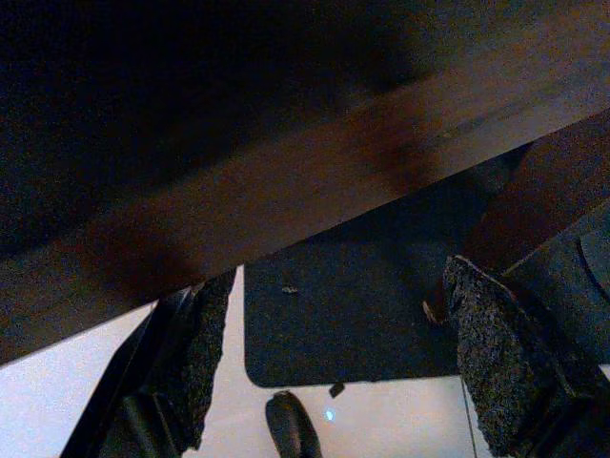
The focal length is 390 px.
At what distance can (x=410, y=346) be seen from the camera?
64.1 centimetres

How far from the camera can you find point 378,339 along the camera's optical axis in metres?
0.648

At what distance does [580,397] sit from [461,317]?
0.037 m

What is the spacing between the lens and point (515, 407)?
3.03 inches

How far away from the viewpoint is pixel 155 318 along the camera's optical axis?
0.262 ft

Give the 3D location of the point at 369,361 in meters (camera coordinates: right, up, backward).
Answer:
(0.106, -0.226, -0.637)

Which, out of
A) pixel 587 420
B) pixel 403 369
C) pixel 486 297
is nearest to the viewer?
pixel 587 420

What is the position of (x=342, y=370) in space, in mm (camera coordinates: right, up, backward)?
(62, -242, -637)

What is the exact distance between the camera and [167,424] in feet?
0.237

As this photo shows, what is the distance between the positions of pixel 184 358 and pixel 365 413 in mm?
643

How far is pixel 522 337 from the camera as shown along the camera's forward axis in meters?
0.077

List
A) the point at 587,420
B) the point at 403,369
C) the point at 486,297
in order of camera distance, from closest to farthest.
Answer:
1. the point at 587,420
2. the point at 486,297
3. the point at 403,369

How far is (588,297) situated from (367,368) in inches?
16.17

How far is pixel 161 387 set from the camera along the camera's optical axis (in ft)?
0.229

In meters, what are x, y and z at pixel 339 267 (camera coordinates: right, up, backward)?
(0.061, -0.077, -0.689)

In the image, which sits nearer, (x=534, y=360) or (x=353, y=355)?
(x=534, y=360)

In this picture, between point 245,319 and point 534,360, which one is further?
point 245,319

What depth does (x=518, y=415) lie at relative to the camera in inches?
3.00

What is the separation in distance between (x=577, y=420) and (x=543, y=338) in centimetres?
1.5

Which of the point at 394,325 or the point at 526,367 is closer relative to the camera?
the point at 526,367

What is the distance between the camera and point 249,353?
645mm

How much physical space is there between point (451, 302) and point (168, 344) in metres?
0.076

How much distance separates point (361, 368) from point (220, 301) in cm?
59.5
